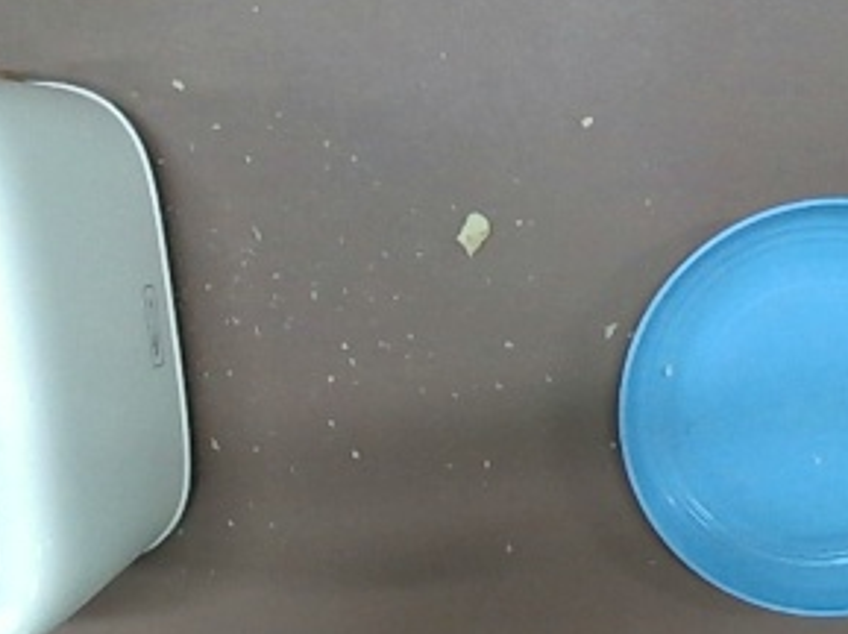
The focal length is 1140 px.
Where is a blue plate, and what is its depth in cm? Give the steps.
Location: (834, 377)
Endpoints: (833, 201), (833, 614)
Span in pixels = 614 - 201 = 413 px
Physical span ~ 19.9 cm
Depth = focal length * physical span / span in pixels = 1140 * 19.9 / 413 = 54.9 cm
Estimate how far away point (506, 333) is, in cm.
55.5
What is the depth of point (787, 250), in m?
0.537
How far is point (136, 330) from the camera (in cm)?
49.5
